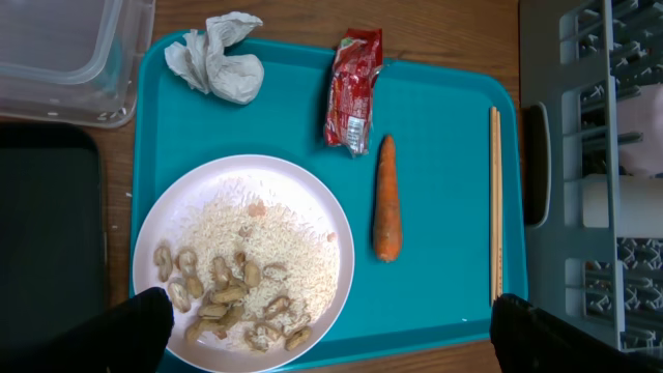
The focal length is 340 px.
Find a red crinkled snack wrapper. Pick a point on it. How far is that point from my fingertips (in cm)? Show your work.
Where the fingertips would meet: pixel (329, 306), depth ≈ 9.5 cm
Red crinkled snack wrapper: pixel (357, 61), depth ≈ 33.8 cm
Ahead = object depth - fingertip depth = 33.8 - 9.5 = 24.3 cm
Right of the fingertips ≈ 2.7 cm
Down from the fingertips ≈ -16.0 cm
Total distance = √(ahead² + right² + down²) = √(24.3² + 2.7² + (-16.0)²) = 29.2 cm
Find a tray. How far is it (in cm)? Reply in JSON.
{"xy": [418, 307], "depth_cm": 36.1}
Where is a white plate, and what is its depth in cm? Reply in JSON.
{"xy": [284, 184], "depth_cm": 31.4}
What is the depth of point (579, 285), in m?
0.356
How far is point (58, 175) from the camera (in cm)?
26.7
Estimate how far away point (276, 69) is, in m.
0.334
